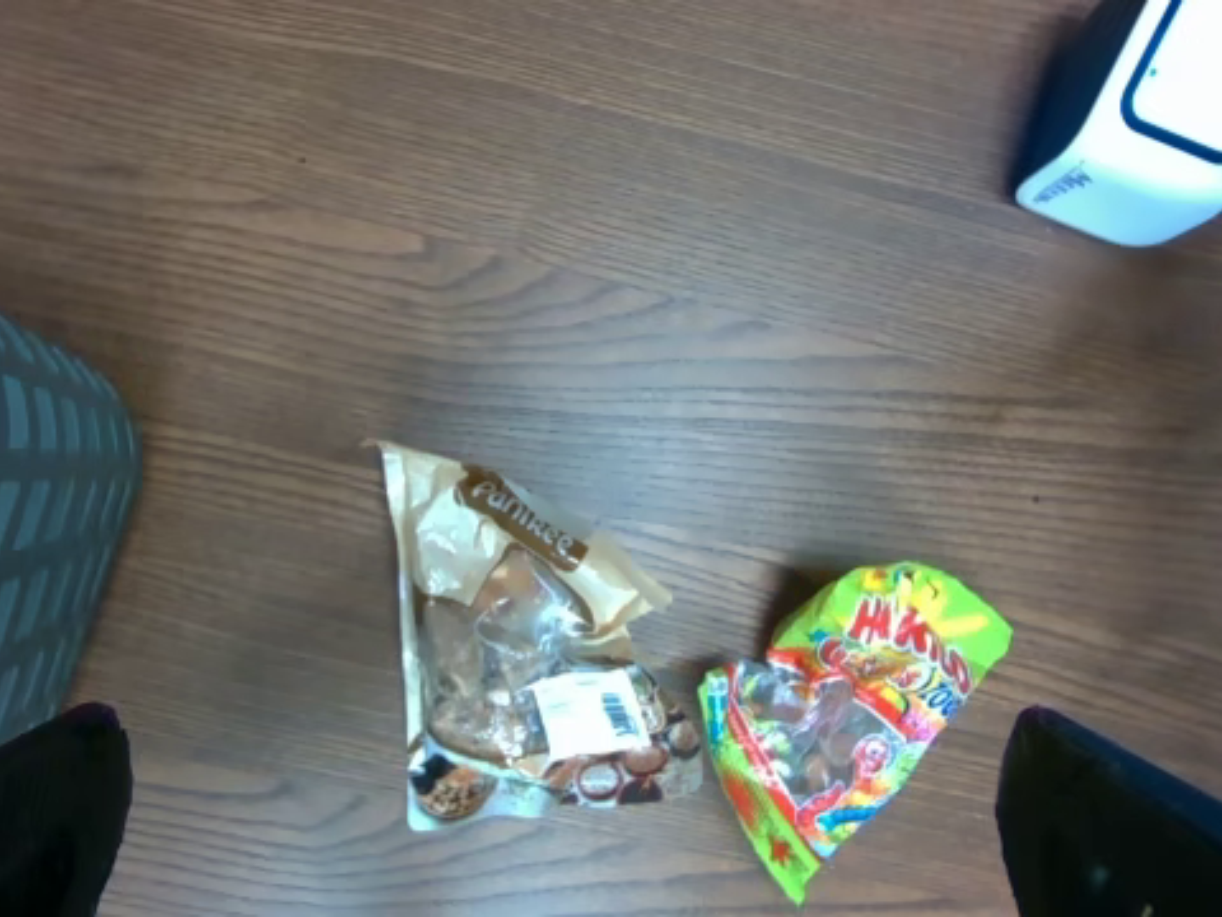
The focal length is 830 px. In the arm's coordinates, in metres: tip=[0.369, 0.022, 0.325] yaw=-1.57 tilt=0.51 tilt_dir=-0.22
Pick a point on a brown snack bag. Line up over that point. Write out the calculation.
Brown snack bag: pixel (502, 640)
Going straight down, the gripper lands at: (474, 554)
Gap right in the picture ≈ 0.013 m
Gap up in the picture ≈ -0.039 m
Picture right, in the arm's axes = (cos(yaw), sin(yaw)) = (cos(-1.57), sin(-1.57)) = (0.001, -1.000)
Picture up, in the arm's axes = (-sin(yaw), cos(yaw)) = (1.000, 0.001)
Move = gap right × picture right + gap up × picture up = 0.013 × (0.001, -1.000) + (-0.039) × (1.000, 0.001) = (-0.039, -0.013) m
Target = tip + move = (0.369, 0.022) + (-0.039, -0.013) = (0.330, 0.009) m
Distance to move = √((-0.039)² + (-0.013)²) = 0.041 m
Lined up to begin with (within 0.02 m)? 0.041 ≥ 0.02, so no
